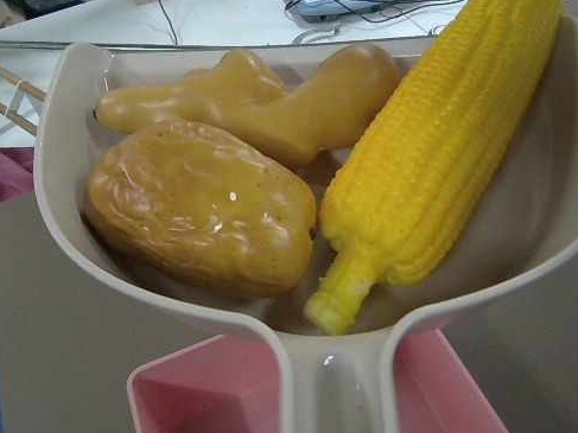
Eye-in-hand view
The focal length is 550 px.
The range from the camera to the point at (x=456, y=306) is 14.6 cm.
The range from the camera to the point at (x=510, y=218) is 22.0 cm.
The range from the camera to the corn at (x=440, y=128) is 19.0 cm.
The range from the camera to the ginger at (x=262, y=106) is 21.4 cm.
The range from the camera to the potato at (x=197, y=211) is 18.4 cm.
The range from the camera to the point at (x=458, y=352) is 52.6 cm.
